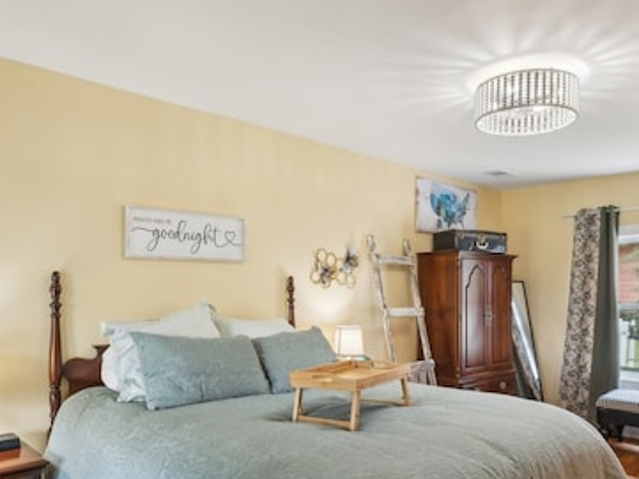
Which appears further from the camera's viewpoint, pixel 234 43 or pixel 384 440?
pixel 234 43

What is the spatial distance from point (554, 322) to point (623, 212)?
121 centimetres

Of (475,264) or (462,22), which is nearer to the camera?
(462,22)

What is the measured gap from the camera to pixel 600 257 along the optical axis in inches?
181

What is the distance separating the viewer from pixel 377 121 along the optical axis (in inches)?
131

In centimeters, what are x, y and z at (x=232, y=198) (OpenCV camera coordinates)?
(-56, -25, 329)

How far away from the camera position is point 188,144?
3.11 metres

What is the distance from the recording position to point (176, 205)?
3.03 metres

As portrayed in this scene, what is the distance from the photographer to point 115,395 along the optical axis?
90.9 inches

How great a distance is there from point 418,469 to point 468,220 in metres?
3.93

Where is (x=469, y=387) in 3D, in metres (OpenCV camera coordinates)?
(1.24, 1.23, 4.05)

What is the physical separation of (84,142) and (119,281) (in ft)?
2.48

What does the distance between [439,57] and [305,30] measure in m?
0.66

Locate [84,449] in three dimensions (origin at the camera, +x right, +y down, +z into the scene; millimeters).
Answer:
(-973, 875, 2016)

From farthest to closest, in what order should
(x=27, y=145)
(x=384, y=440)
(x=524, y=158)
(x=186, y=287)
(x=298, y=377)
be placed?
(x=524, y=158), (x=186, y=287), (x=27, y=145), (x=298, y=377), (x=384, y=440)

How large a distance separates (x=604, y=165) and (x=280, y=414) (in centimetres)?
372

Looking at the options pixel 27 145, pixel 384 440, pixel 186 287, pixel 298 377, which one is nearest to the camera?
pixel 384 440

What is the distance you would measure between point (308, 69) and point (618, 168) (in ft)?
10.7

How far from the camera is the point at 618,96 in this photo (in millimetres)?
2836

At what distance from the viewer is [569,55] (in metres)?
2.36

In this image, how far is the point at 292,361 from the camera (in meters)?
2.60

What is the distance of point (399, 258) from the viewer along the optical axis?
13.7ft
